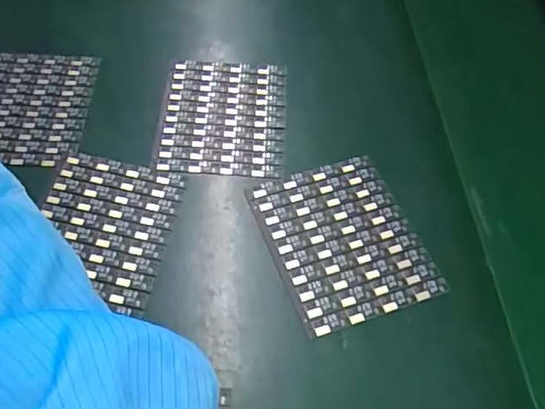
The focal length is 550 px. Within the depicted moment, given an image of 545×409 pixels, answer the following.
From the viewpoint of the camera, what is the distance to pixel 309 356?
0.957 ft

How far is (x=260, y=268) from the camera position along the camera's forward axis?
315 mm

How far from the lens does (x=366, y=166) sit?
36.2 centimetres

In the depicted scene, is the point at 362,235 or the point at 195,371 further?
the point at 362,235

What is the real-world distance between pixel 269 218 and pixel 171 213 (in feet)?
0.195

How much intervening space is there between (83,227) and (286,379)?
145 mm

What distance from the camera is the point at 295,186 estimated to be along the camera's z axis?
34.9 centimetres

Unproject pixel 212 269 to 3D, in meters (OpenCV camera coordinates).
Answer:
(-0.035, 0.037, 0.314)

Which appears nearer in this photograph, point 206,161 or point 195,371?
point 195,371

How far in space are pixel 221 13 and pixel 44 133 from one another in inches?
8.76

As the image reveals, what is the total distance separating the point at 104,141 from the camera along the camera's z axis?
356 mm

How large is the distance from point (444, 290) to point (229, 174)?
144 mm

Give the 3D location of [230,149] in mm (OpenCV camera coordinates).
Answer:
(-28, -36, 361)

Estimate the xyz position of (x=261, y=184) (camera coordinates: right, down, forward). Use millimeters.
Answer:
(-7, -12, 347)

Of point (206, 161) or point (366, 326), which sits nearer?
point (366, 326)

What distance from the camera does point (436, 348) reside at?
0.300m

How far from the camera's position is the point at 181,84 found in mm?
393

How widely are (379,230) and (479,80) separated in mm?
883

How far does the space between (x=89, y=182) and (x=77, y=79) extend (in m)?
0.090

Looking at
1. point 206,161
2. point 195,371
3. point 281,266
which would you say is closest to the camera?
point 195,371

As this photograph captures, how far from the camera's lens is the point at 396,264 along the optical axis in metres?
0.324

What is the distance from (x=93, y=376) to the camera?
0.213 meters

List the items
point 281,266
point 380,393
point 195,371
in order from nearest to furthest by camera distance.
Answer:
point 195,371
point 380,393
point 281,266
